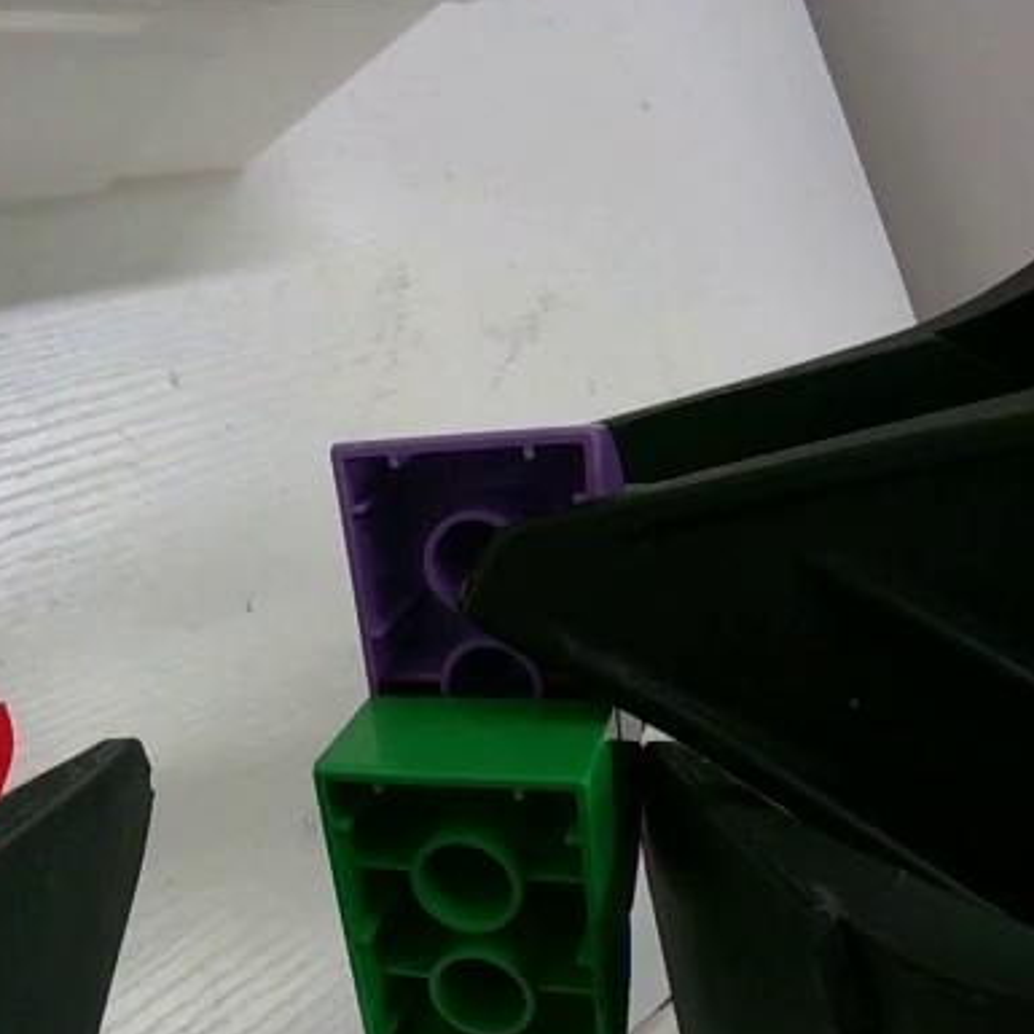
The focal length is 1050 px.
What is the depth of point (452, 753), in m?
0.121
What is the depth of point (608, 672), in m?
0.118
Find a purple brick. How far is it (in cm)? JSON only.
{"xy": [425, 500], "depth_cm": 12.7}
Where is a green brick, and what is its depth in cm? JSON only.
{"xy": [474, 815], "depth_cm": 12.5}
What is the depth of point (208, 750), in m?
0.268
